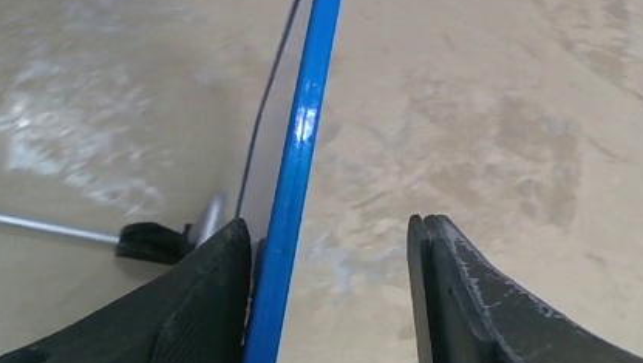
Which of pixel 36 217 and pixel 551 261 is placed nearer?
pixel 36 217

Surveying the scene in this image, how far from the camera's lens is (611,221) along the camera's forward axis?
0.450 meters

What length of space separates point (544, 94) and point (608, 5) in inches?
4.48

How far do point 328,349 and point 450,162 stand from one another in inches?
5.32

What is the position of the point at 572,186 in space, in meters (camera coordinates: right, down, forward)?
(0.172, 0.003, 0.443)

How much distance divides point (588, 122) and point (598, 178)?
41mm

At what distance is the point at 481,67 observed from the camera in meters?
0.433

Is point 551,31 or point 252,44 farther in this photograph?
point 551,31

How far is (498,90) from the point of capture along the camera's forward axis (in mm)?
435

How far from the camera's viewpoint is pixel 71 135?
12.97 inches

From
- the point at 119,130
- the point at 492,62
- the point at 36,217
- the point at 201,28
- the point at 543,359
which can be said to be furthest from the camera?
the point at 492,62

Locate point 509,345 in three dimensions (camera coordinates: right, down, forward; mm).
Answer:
(23, 20, 81)

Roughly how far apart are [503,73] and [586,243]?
5.01 inches

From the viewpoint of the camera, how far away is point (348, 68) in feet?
1.293

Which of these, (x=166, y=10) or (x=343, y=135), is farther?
(x=343, y=135)

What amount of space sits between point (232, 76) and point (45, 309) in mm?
146

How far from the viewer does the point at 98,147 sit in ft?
1.092

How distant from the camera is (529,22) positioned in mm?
458

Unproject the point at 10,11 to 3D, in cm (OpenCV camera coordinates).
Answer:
(-15.1, -8.3, 33.0)

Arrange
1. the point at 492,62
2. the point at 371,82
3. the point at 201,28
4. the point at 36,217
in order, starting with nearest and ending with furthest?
the point at 36,217 → the point at 201,28 → the point at 371,82 → the point at 492,62

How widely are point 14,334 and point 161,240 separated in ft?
0.238

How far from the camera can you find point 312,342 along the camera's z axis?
355mm

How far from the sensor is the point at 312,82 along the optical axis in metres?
0.135
